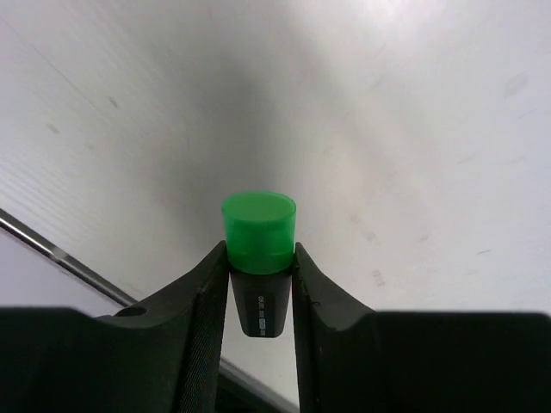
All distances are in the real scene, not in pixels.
Q1. The point at (411, 223) to the point at (135, 314), how far?
A1. 0.162 m

Q2. How far off is the point at (345, 273) from the point at (223, 64)?
A2. 0.142 m

Q3. What's the camera depth reading for the point at (411, 223)?
A3. 0.192 m

Q4. Is it the case that the point at (280, 259) lies farther from the camera than the point at (345, 273)? Reply YES or NO.
A4. NO

Q5. Find the distance between the point at (223, 64) and the camera.
A5. 0.145 m

Q6. What's the z-distance of the point at (135, 314) from the camera?
A6. 0.072 m

Q7. Could you check if the point at (240, 117) is closer to the camera than 0.33 m? Reply YES or NO.
A7. YES

Q8. How far back from the lens is the point at (399, 208)?
A8. 0.187 m

